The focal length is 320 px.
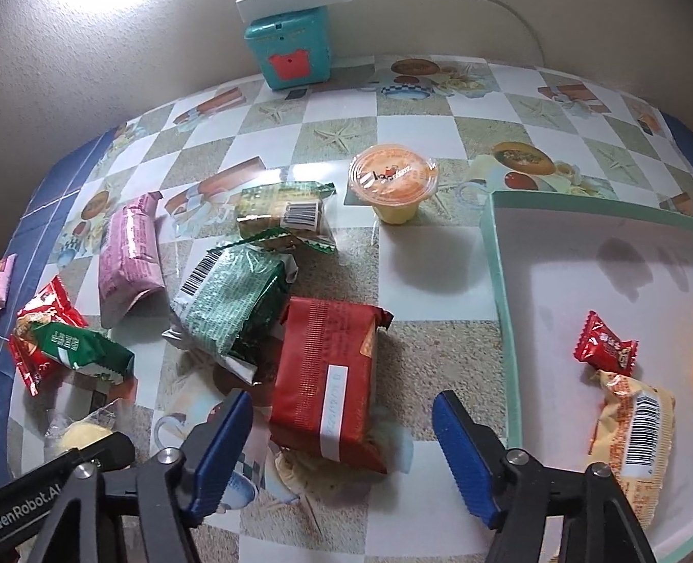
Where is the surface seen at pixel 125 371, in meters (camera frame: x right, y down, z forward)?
(-0.145, 0.056, 0.163)

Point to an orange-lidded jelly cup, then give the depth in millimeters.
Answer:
(392, 182), 155 millimeters

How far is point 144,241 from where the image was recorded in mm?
184

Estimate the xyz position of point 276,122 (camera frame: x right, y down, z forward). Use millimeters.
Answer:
(-63, -148, 260)

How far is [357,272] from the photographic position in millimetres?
175

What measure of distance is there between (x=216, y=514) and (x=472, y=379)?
15.1cm

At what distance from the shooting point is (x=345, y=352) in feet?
0.423

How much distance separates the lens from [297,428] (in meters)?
0.114

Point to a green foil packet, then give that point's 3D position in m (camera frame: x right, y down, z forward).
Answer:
[232, 307], at (-0.055, 0.012, 0.145)

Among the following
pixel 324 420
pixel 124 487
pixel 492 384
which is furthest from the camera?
pixel 492 384

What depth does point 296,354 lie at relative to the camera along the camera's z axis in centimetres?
12.8

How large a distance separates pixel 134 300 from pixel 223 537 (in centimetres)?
15.2

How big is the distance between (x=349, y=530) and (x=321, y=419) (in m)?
0.062

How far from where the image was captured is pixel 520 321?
0.145 metres

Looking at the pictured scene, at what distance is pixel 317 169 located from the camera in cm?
21.8

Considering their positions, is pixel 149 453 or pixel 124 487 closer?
pixel 124 487

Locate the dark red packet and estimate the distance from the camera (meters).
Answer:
(329, 384), 0.122 meters

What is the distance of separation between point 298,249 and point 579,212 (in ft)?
0.585

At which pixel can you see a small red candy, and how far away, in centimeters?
[604,345], 11.6 centimeters

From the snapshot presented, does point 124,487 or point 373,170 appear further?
point 373,170

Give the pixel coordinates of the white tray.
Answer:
(500, 276)

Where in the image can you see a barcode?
[635, 425]

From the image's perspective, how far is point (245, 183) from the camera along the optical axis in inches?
8.81
